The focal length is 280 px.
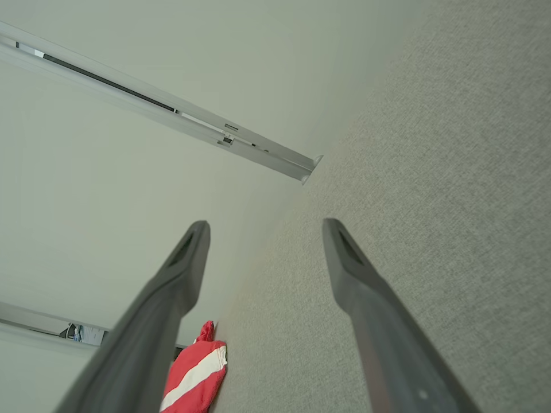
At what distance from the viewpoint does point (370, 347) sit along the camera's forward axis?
6.9cm

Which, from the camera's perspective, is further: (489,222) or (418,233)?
(418,233)

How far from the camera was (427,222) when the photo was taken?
0.687 ft

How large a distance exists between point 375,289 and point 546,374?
118mm

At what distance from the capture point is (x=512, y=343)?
143mm

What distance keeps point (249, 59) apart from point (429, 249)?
1.961 ft

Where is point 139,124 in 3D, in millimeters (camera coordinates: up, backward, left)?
(214, -712, 354)

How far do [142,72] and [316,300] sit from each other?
648mm

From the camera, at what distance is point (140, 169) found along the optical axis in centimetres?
78.6

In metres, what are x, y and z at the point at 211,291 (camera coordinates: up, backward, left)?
(-0.332, -1.092, 0.250)

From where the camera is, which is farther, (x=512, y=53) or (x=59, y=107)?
(x=59, y=107)

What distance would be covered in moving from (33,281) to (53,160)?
586 millimetres

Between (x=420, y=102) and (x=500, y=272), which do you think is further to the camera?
(x=420, y=102)

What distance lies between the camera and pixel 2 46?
0.56 metres

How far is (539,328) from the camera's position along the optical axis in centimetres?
13.5

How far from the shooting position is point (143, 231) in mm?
914

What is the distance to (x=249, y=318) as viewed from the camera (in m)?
0.46
